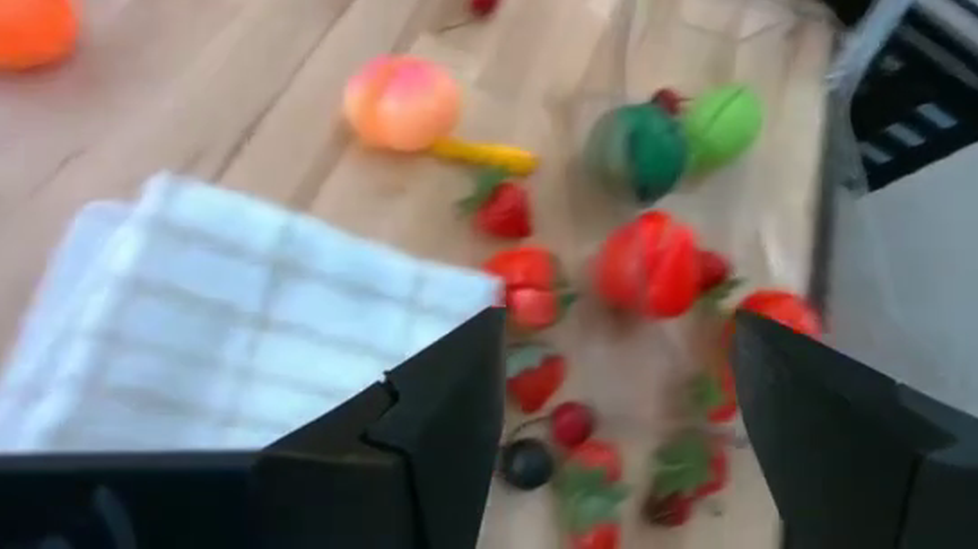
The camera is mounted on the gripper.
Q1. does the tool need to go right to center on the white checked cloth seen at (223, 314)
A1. nope

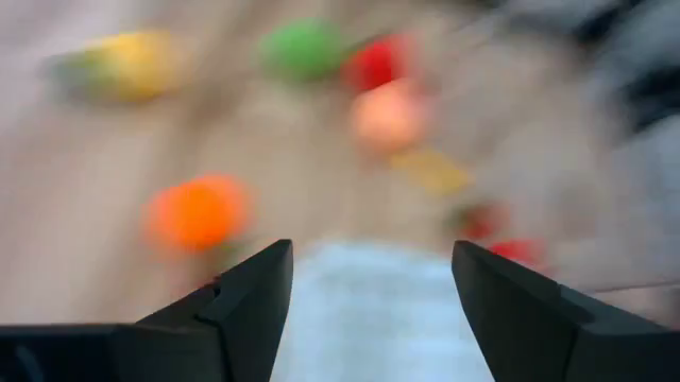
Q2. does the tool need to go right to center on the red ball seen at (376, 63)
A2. yep

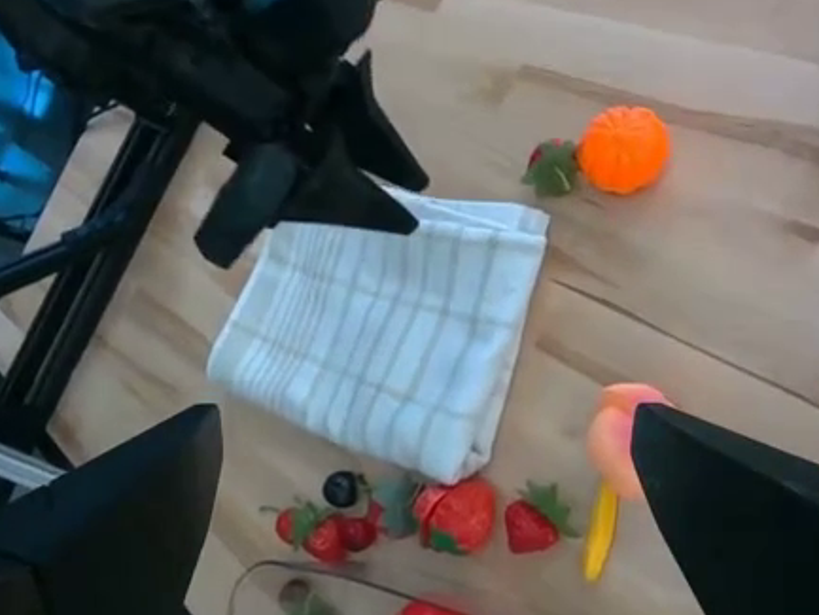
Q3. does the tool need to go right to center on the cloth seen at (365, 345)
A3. nope

